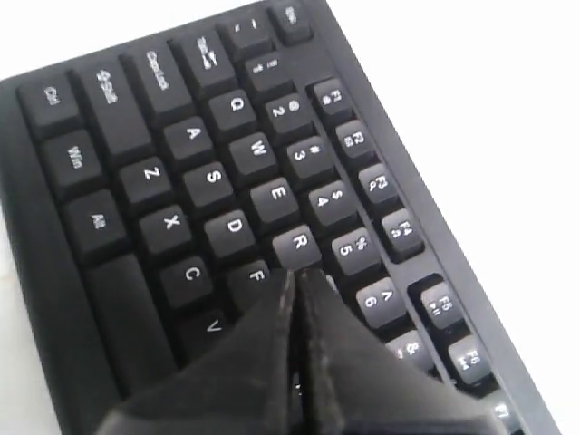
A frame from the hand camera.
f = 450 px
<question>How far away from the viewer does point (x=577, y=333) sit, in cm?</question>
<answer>The estimated depth of point (x=577, y=333) from the camera is 18.8 cm.</answer>
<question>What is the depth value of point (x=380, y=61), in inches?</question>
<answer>The estimated depth of point (x=380, y=61) from the camera is 8.3 in.</answer>
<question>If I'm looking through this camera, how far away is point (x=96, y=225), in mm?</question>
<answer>From the lens, point (x=96, y=225) is about 151 mm away.</answer>
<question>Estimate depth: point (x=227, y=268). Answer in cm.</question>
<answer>Looking through the camera, point (x=227, y=268) is about 15.3 cm away.</answer>
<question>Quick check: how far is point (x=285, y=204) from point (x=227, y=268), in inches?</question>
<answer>The 3D distance between point (x=285, y=204) and point (x=227, y=268) comes to 1.2 in.</answer>
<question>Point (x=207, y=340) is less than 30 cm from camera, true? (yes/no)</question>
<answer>yes</answer>
